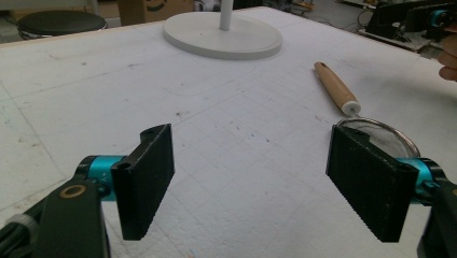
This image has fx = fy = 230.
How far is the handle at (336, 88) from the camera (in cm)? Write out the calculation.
Real span ≈ 2.0 cm
Edges: (330, 94), (343, 83)
Span in pixels = √((343 - 330)² + (94 - 83)²) = 17 px
Distance from the camera = focal length × real span / span in pixels = 230 × 2.0 / 17 = 27.1 cm
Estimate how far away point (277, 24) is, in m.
0.524
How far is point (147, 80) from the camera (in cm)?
27.4
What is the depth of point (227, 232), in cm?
14.5
